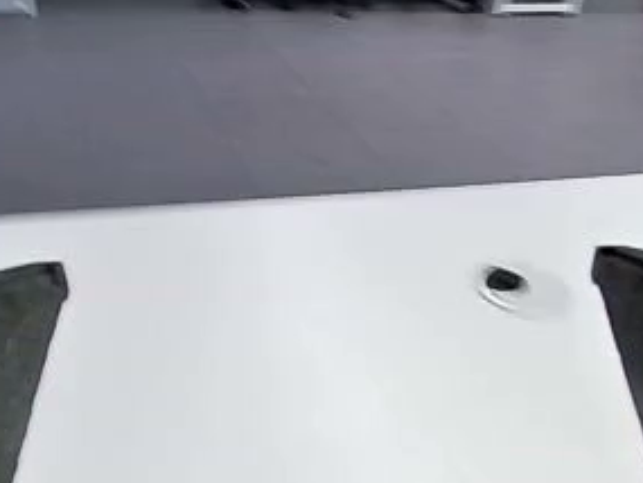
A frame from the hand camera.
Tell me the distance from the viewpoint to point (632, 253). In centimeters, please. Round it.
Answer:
Roughly 9 cm from the viewpoint.
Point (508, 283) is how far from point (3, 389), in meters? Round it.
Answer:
Best guess: 0.40 m.
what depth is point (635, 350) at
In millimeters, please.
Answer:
Maybe 89 mm.
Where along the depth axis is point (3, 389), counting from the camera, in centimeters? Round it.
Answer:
The depth is 8 cm.
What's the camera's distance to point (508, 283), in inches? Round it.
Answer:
Estimated at 18 in.
